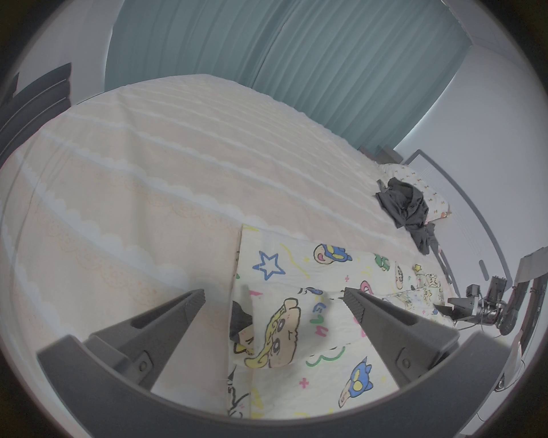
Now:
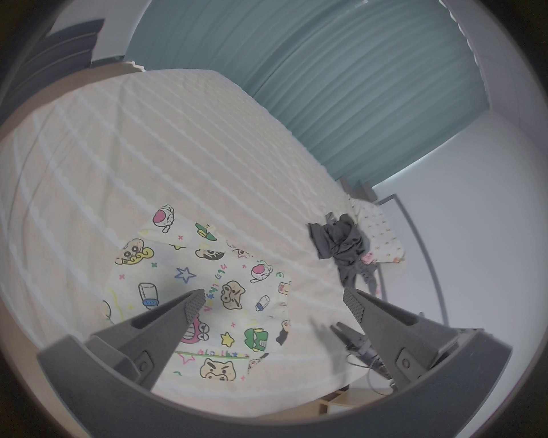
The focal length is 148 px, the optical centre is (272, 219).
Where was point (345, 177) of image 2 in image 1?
[365, 146]
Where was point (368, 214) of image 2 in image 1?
[402, 175]
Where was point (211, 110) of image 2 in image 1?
[228, 100]
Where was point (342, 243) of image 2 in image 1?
[409, 206]
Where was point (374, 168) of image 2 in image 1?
[390, 128]
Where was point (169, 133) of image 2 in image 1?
[201, 121]
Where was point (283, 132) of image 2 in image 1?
[297, 113]
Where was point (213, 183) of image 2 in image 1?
[282, 164]
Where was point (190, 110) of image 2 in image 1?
[209, 102]
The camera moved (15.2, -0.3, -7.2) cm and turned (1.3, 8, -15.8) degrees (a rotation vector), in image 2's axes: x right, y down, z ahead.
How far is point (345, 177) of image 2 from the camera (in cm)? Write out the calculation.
Match in image 1: (365, 146)
Lens distortion: too large to triangulate
Estimated depth ≈ 167.8 cm
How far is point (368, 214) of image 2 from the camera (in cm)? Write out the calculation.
Match in image 1: (402, 175)
Lens distortion: too large to triangulate
Estimated depth ≈ 121.6 cm
